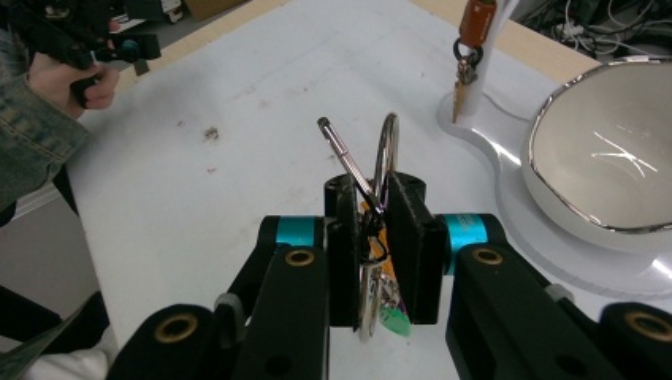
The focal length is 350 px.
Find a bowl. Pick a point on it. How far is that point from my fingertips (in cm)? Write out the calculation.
Where the fingertips would meet: pixel (363, 209), depth ≈ 11.2 cm
Bowl: pixel (598, 146), depth ≈ 28.6 cm
Ahead = object depth - fingertip depth = 28.6 - 11.2 = 17.4 cm
Right of the fingertips ≈ 21.1 cm
Down from the fingertips ≈ -4.3 cm
Distance = √(ahead² + right² + down²) = √(17.4² + 21.1² + (-4.3)²) = 27.7 cm
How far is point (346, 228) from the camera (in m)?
0.079
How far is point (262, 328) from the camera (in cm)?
5.1
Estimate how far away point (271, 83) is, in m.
0.447
